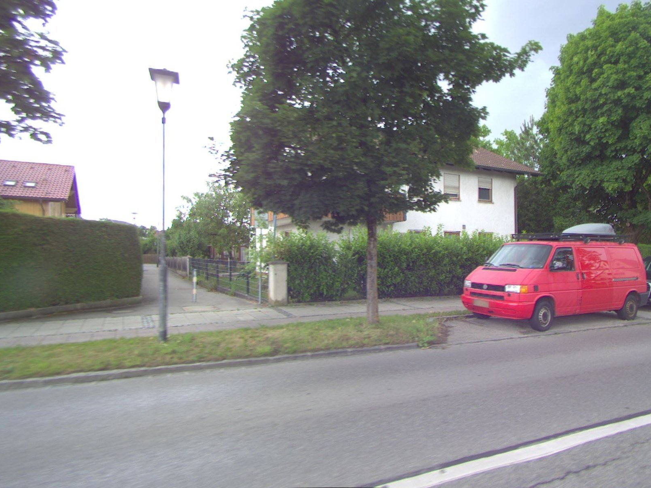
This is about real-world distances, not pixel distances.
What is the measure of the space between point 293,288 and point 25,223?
6.29 m

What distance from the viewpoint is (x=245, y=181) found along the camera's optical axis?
7.19 meters

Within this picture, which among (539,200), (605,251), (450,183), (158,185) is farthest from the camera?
(539,200)

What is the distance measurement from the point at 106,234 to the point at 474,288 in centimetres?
949

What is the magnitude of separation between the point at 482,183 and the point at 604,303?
12624 mm

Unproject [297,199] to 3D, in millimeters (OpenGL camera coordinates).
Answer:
(-469, 719, -6746)

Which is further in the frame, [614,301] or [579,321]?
[614,301]

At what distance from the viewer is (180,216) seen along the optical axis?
97.4 ft

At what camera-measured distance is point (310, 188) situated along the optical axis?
269 inches

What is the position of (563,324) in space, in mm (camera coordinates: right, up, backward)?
(5168, -1689, -8502)

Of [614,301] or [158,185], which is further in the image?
[614,301]

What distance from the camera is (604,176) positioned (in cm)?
1870

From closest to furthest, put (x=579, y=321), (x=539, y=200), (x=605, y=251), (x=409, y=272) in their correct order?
(x=579, y=321) < (x=605, y=251) < (x=409, y=272) < (x=539, y=200)

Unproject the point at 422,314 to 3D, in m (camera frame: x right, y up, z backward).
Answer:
(2.25, -1.56, -9.11)

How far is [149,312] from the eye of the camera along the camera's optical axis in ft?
29.9

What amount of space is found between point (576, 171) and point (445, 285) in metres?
11.4

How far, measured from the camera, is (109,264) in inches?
433

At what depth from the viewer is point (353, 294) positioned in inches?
492

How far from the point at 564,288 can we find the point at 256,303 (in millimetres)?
7334

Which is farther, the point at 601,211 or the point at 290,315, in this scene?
the point at 601,211

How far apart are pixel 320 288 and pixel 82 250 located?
20.3 ft

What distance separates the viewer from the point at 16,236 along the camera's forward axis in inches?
344

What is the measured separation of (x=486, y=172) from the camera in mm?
20846
